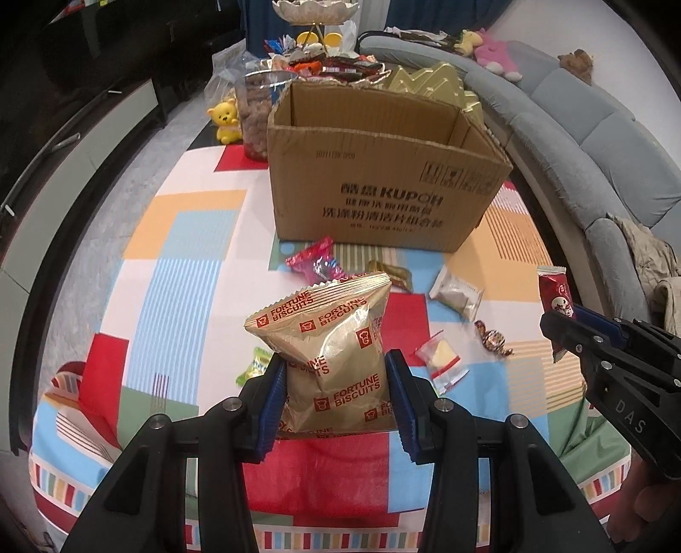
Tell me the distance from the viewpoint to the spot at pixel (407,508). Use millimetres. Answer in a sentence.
Measured from the camera, the spot at pixel (407,508) is 185 millimetres away.
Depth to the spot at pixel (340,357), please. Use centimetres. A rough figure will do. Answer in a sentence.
Along the camera's viewing axis, the spot at pixel (340,357) is 9 centimetres out.
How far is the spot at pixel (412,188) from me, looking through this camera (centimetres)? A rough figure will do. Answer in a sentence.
The spot at pixel (412,188) has a depth from the camera of 22 centimetres.
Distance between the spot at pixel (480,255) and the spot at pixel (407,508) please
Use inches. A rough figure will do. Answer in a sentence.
The vector from the spot at pixel (480,255) to the spot at pixel (407,508) has a length of 13 inches.
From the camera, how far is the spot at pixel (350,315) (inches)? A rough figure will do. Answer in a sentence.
In this image, the depth of the spot at pixel (350,315) is roughly 4 inches.
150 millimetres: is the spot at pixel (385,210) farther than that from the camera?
yes
